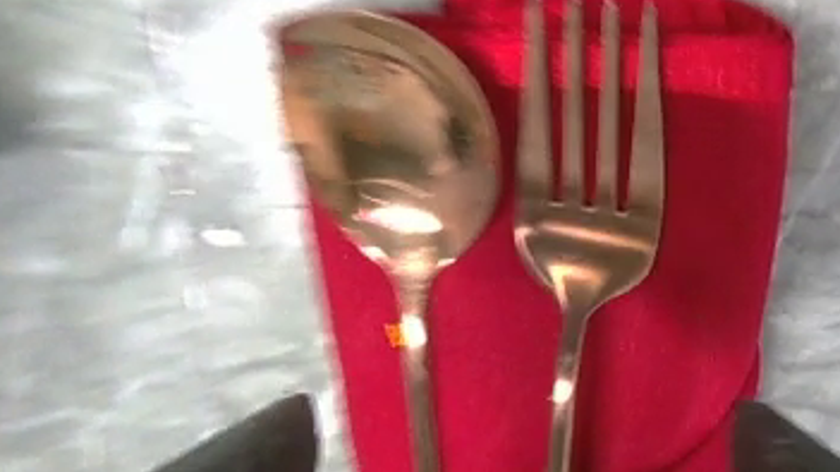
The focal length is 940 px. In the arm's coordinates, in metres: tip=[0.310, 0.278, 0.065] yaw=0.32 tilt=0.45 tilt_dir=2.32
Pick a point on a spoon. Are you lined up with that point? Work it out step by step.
Spoon: pixel (386, 116)
Where the gripper would land: (560, 324)
Offset right in the picture ≈ -0.026 m
Offset up in the picture ≈ 0.042 m
Picture right, in the arm's axes = (cos(yaw), sin(yaw)) = (cos(0.32), sin(0.32)) = (0.949, 0.315)
Picture up, in the arm's axes = (-sin(yaw), cos(yaw)) = (-0.315, 0.949)
Move = offset right × picture right + offset up × picture up = -0.026 × (0.949, 0.315) + 0.042 × (-0.315, 0.949) = (-0.038, 0.032) m
Goal = tip + move = (0.310, 0.278) + (-0.038, 0.032) = (0.272, 0.310) m
Distance to move = √((-0.038)² + 0.032²) = 0.050 m
Lined up (within 0.02 m)? 0.050 ≥ 0.02, so no
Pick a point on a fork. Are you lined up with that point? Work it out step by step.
Fork: pixel (589, 252)
Where the gripper would land: (560, 324)
Offset right in the picture ≈ 0.006 m
Offset up in the picture ≈ 0.016 m
Picture right, in the arm's axes = (cos(yaw), sin(yaw)) = (cos(0.32), sin(0.32)) = (0.949, 0.315)
Picture up, in the arm's axes = (-sin(yaw), cos(yaw)) = (-0.315, 0.949)
Move = offset right × picture right + offset up × picture up = 0.006 × (0.949, 0.315) + 0.016 × (-0.315, 0.949) = (0.001, 0.017) m
Goal = tip + move = (0.310, 0.278) + (0.001, 0.017) = (0.311, 0.295) m
Distance to move = √(0.001² + 0.017²) = 0.017 m
Lined up (within 0.02 m)? 0.017 < 0.02, so yes
